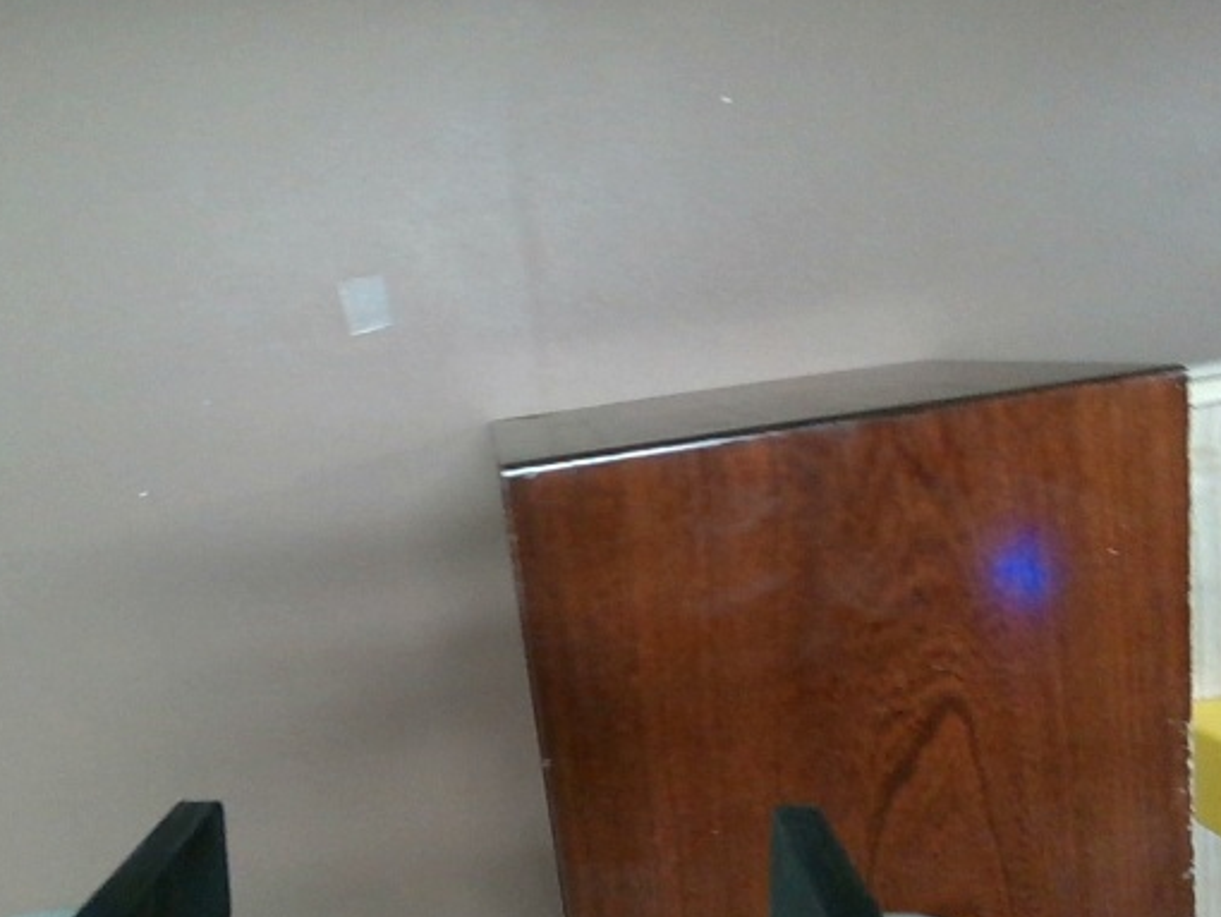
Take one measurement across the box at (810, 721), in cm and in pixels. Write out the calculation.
True size ≈ 25.6 cm
Edge pixels: (541, 759), (1191, 668)
Size in pixels = sqrt((1191 - 541)^2 + (759 - 668)^2) = 656 px
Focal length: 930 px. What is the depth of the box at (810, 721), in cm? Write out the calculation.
Distance from the camera = focal length * true size / size in pixels = 930 * 25.6 / 656 = 36.3 cm
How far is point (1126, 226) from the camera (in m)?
0.54
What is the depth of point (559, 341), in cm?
52.8
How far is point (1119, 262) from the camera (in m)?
0.54
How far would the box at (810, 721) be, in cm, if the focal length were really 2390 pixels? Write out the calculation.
Distance from the camera = focal length * true size / size in pixels = 2390 * 25.6 / 656 = 93.3 cm
